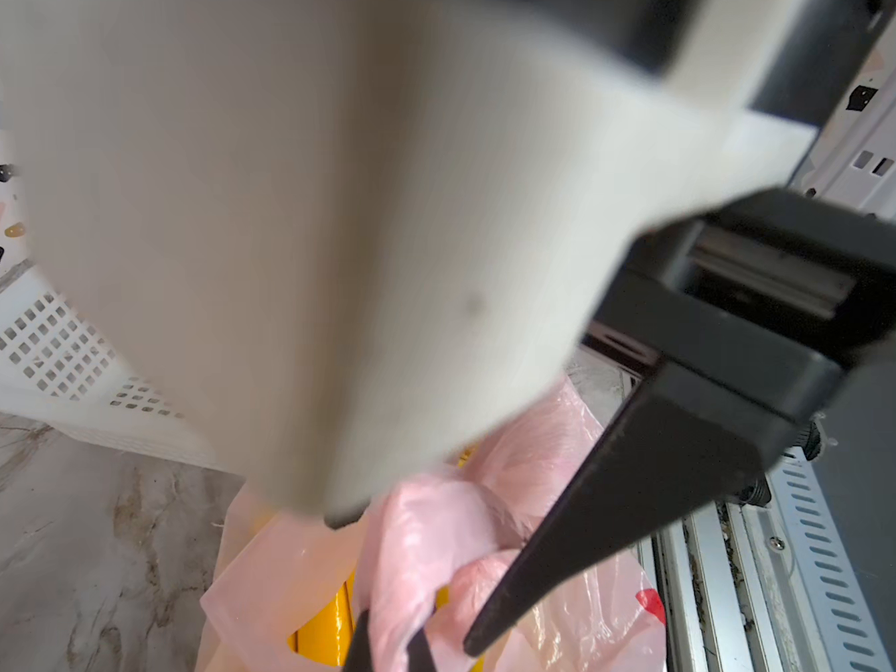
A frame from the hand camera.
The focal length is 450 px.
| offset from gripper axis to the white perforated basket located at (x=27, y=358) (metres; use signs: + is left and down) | (0.28, 0.06) |
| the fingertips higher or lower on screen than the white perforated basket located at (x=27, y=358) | lower |
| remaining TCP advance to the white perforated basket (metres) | 0.26 |
